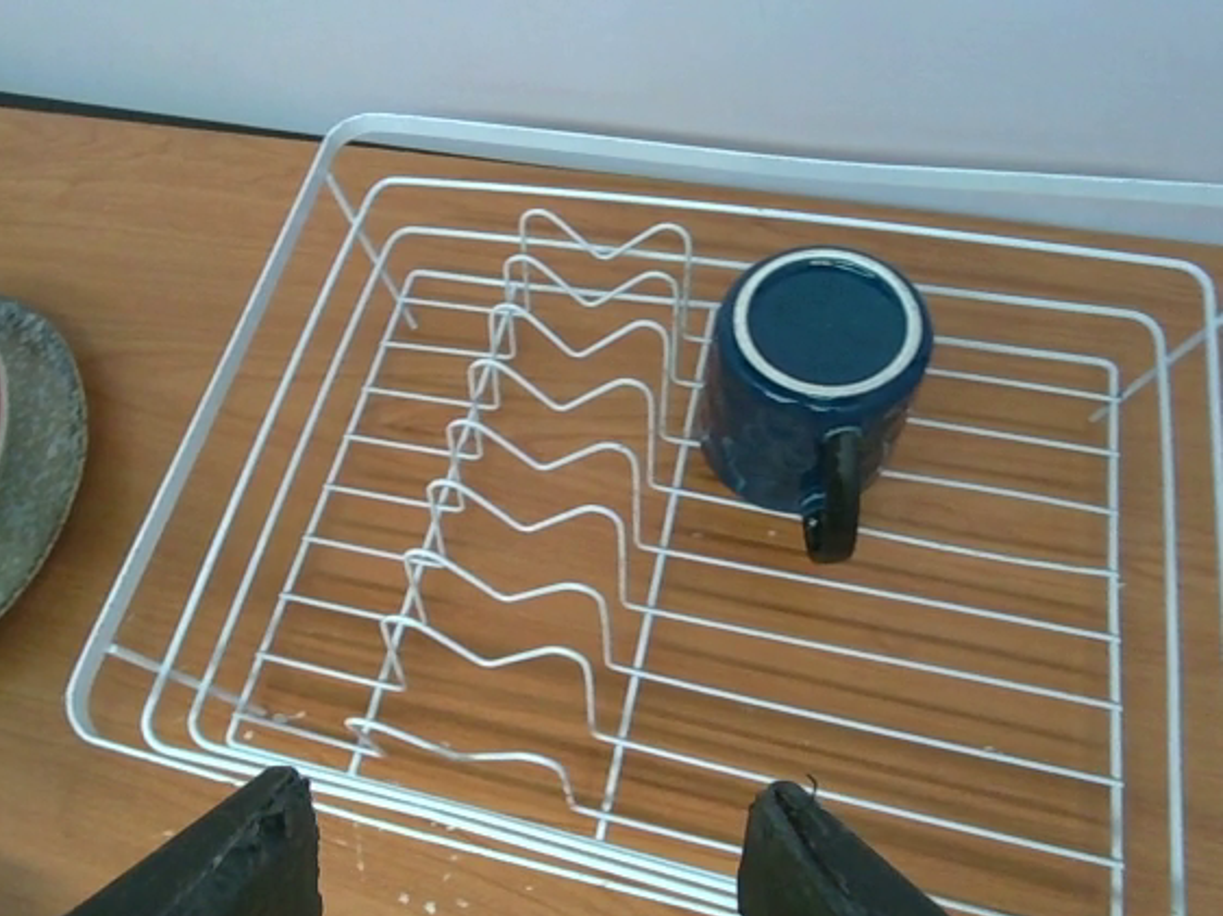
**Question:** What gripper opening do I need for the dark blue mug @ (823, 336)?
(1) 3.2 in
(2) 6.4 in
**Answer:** (1) 3.2 in

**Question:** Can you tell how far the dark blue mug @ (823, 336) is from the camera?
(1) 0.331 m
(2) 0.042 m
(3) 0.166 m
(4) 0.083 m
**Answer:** (1) 0.331 m

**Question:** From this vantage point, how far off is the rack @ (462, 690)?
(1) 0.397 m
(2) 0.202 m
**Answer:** (1) 0.397 m

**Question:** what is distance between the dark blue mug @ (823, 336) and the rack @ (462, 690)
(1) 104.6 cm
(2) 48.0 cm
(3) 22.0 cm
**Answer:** (3) 22.0 cm

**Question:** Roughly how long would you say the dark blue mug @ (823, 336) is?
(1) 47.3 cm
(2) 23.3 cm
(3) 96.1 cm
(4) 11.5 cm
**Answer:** (4) 11.5 cm

